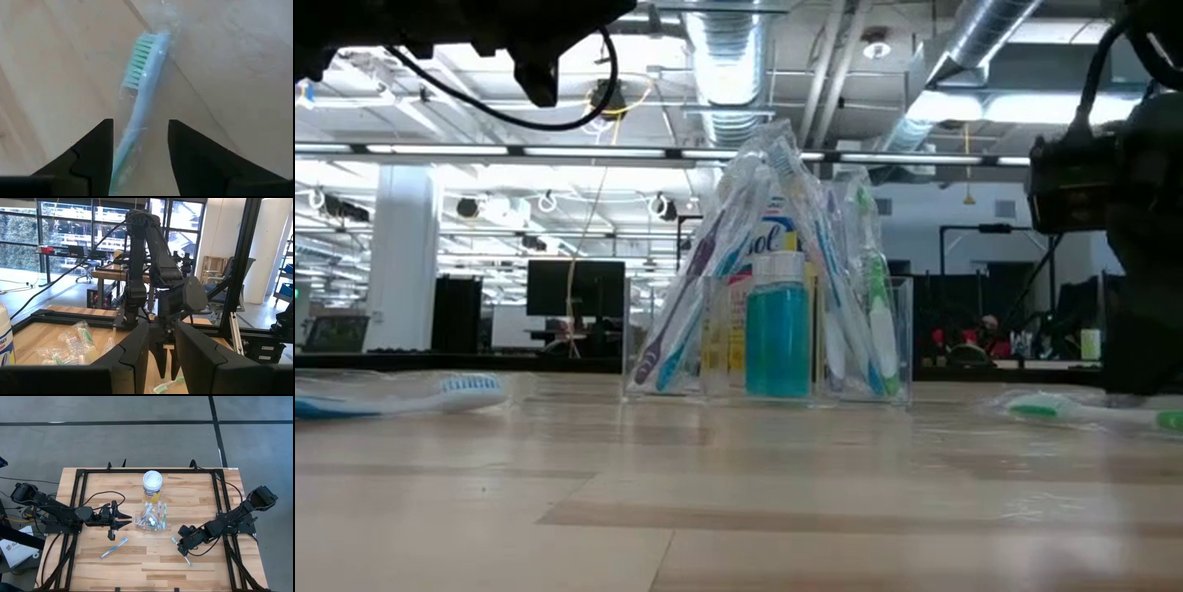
[INFO] the green toothbrush at (x=140, y=98) distance to camera: 12.2cm
[INFO] vertical end effector jog to the green toothbrush at (x=140, y=98) in wrist frame: 0.8cm up
